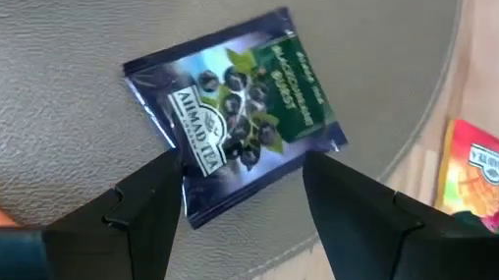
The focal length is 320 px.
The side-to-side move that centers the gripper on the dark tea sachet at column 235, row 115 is 5mm left.
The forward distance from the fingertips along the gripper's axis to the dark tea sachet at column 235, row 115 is 17mm.
